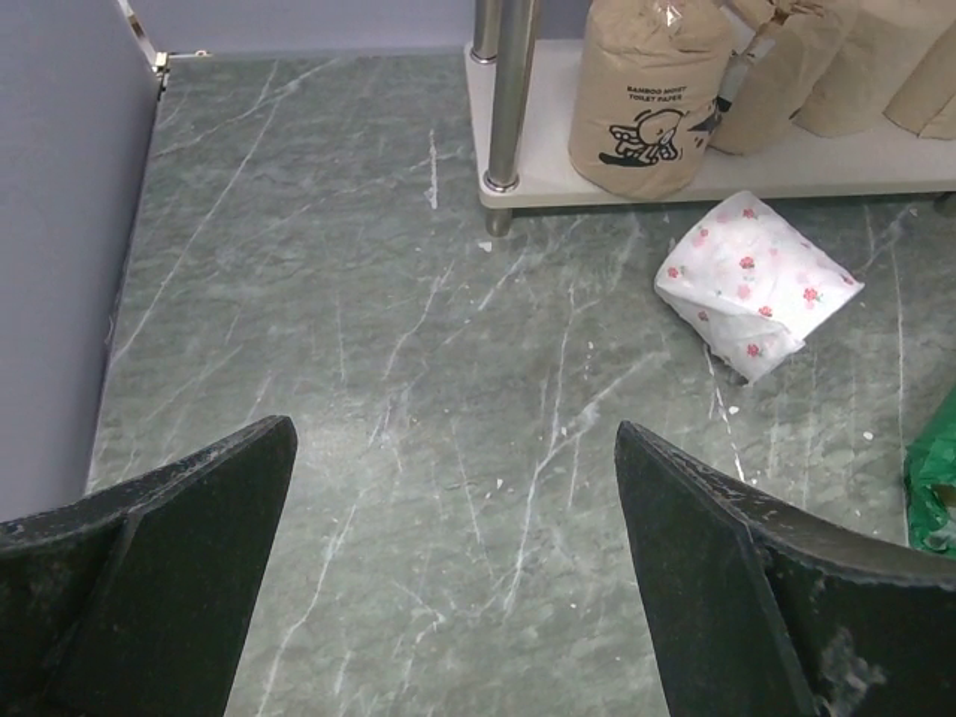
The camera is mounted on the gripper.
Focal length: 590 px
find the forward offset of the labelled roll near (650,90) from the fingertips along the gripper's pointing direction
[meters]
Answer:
0.322 meters
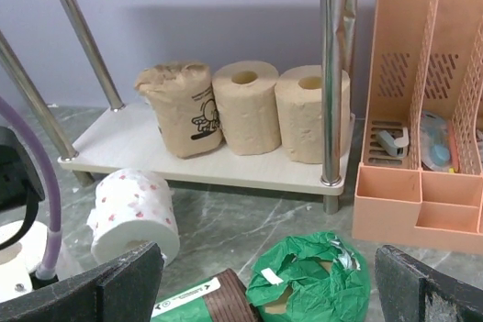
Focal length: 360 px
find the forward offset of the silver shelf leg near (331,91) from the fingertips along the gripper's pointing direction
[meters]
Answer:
0.290 meters
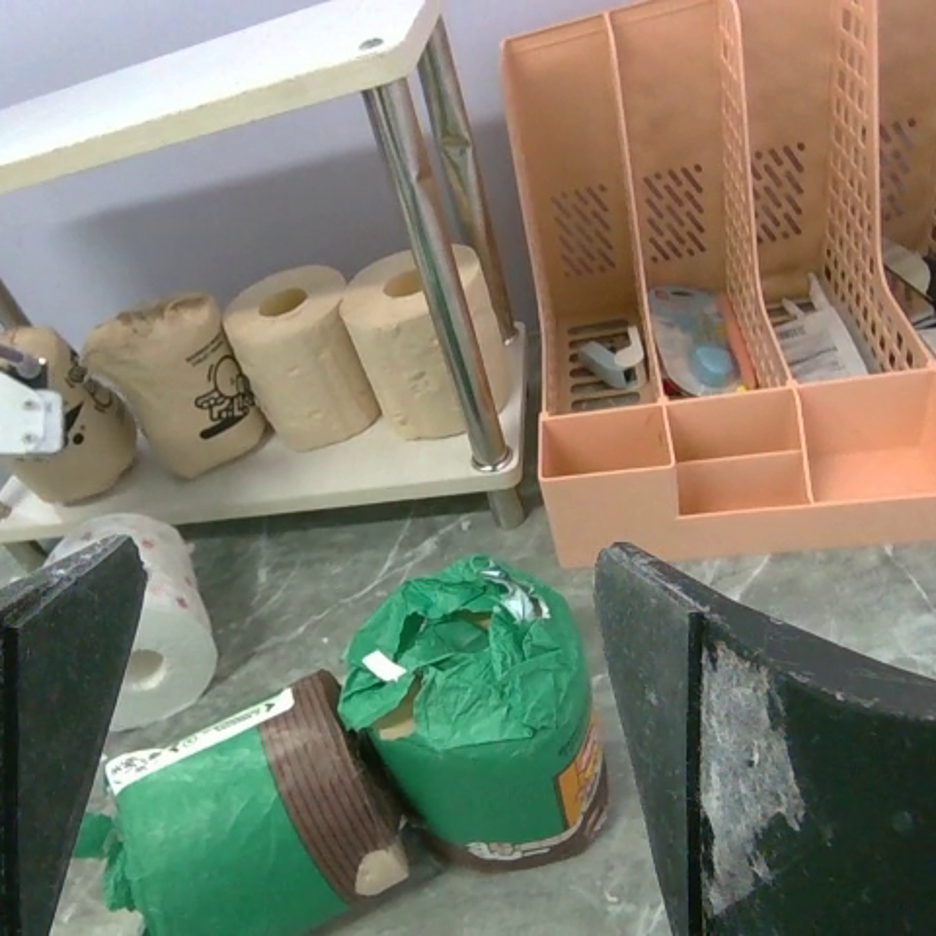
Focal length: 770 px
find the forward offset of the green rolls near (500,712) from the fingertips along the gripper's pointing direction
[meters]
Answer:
0.046 meters
